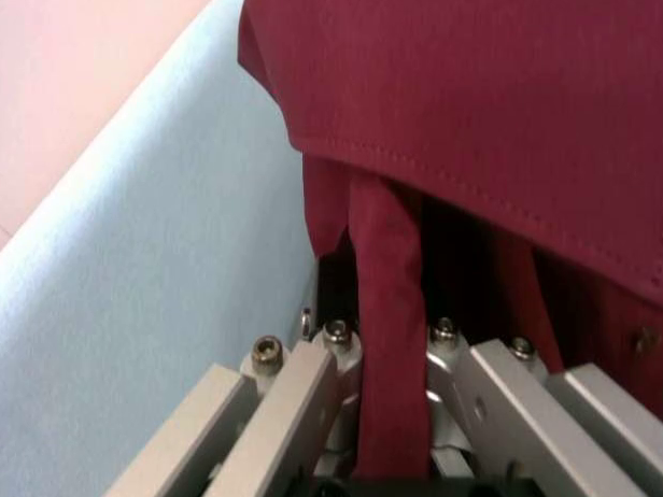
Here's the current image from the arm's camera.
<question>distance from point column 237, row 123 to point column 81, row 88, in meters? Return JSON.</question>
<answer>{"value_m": 0.220}</answer>
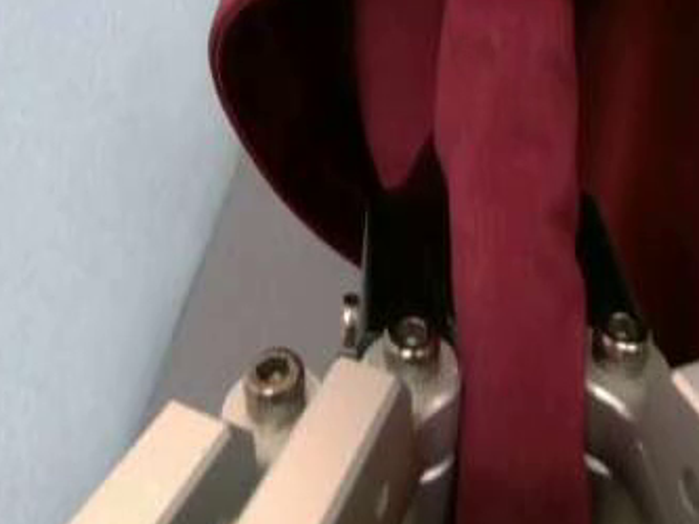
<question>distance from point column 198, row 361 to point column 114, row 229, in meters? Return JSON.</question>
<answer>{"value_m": 0.119}</answer>
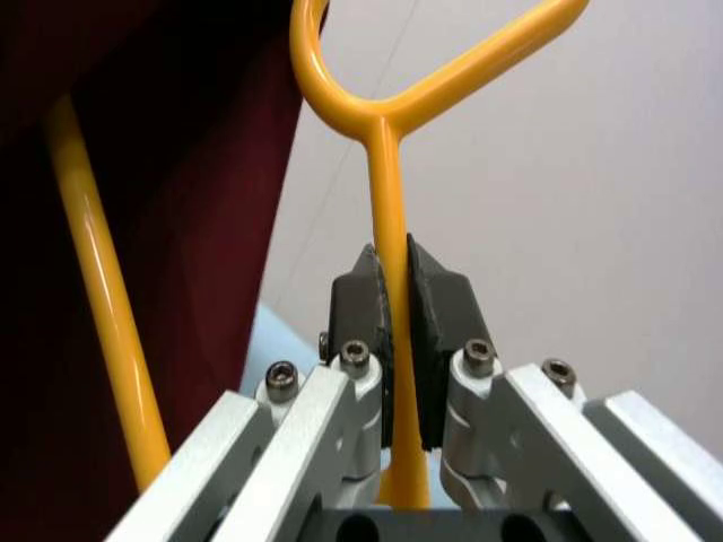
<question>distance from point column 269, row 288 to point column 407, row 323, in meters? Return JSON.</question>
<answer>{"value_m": 0.538}</answer>
